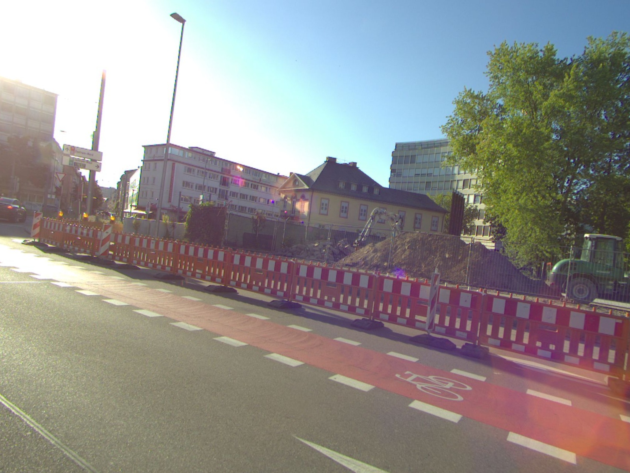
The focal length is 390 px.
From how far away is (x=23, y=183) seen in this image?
198 ft

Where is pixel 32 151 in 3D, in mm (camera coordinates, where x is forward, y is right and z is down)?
(66757, -47019, -13412)

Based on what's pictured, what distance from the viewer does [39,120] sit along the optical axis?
67224 millimetres

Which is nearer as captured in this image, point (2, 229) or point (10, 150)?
point (2, 229)

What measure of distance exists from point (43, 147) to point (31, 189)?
8148 mm

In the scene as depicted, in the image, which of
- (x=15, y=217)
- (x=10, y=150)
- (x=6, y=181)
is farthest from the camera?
(x=10, y=150)

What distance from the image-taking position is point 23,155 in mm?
60847

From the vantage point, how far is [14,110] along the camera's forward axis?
65.0 meters

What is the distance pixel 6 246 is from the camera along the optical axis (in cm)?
1430

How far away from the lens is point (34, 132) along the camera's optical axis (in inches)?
2622

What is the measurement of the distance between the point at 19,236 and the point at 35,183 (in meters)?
50.8

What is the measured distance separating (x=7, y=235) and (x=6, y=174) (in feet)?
169

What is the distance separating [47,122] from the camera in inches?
2671

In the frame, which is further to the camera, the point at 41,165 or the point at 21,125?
the point at 21,125

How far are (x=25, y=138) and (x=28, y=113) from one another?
6312 millimetres

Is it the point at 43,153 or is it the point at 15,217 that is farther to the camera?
the point at 43,153

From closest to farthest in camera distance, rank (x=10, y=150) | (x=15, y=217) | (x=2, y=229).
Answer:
(x=2, y=229)
(x=15, y=217)
(x=10, y=150)

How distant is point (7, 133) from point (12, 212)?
47.9 m

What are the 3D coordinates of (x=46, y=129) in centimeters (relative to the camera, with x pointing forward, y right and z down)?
(6798, -4546, -1729)

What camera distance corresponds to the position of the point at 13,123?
64906mm

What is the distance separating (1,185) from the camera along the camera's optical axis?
64378mm

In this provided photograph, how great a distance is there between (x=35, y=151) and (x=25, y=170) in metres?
3.62

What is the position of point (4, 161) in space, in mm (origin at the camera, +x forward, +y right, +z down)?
(58937, -45512, -10461)
